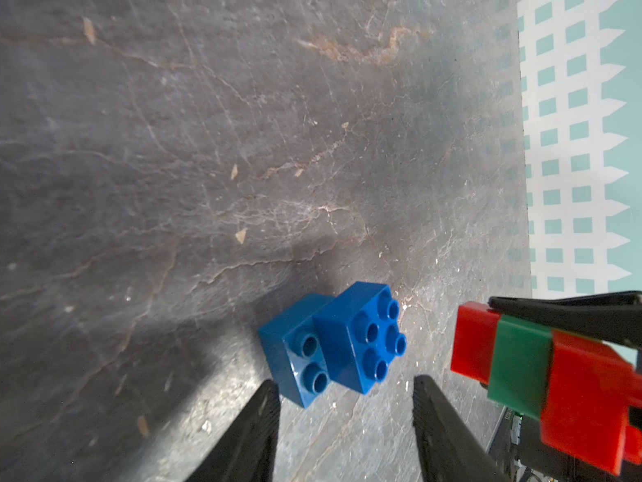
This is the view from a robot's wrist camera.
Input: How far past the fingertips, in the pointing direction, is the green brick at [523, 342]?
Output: About 2.3 cm, forward only.
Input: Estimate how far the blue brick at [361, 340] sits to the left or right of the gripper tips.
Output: Best guess: 0.7 cm right.
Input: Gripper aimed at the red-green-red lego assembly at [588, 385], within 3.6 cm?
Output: No.
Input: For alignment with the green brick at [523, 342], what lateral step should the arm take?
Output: 7.5 cm right, more or less.
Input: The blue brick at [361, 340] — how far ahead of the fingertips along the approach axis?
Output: 2.1 cm.
